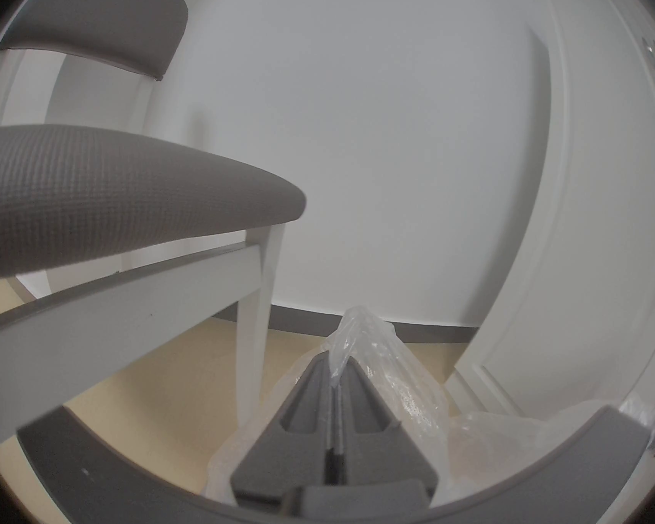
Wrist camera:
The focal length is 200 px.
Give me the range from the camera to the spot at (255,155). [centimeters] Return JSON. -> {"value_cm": 42.4}
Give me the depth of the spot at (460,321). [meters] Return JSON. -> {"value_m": 0.707}
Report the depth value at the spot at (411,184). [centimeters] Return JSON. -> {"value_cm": 48.7}
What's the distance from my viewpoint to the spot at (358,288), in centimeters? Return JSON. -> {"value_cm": 58.8}
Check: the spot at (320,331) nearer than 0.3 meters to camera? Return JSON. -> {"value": false}
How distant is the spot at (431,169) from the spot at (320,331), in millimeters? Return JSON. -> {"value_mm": 592}
